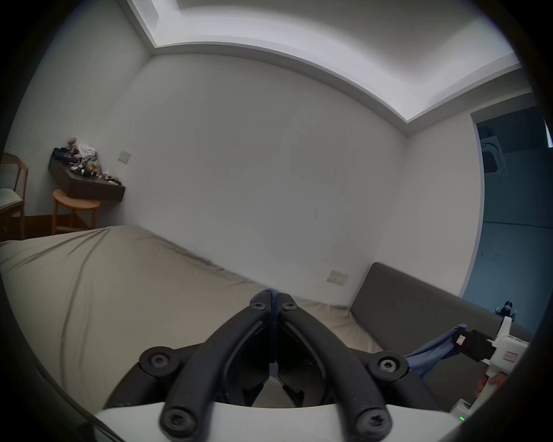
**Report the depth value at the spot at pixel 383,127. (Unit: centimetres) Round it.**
121

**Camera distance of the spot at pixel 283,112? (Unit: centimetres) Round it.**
112

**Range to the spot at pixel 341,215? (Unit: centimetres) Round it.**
121

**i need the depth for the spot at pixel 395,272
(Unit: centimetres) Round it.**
93

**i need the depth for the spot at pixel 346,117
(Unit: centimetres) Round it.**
117

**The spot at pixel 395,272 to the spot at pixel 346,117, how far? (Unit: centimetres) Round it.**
132

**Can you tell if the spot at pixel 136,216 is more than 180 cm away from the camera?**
No

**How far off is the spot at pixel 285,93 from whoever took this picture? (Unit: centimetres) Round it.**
111

